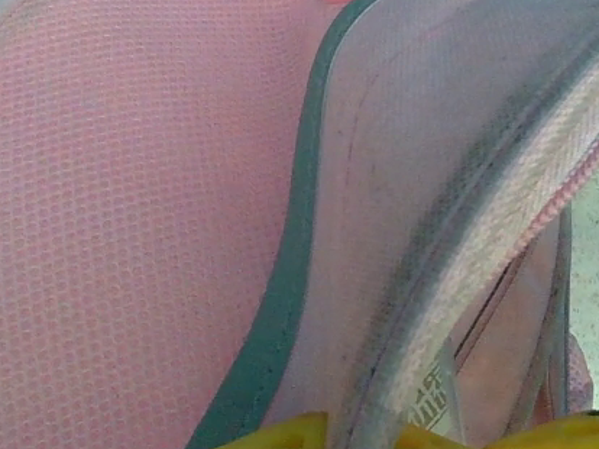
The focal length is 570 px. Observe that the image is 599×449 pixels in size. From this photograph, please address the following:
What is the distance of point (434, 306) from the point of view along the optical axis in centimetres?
7.0

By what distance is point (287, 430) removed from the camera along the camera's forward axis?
0.267ft

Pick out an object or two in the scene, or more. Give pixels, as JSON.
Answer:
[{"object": "student bag", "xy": [61, 255]}]

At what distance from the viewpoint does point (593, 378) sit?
0.331m

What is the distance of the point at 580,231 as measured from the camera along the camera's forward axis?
0.350 m

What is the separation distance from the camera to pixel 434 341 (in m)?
0.069
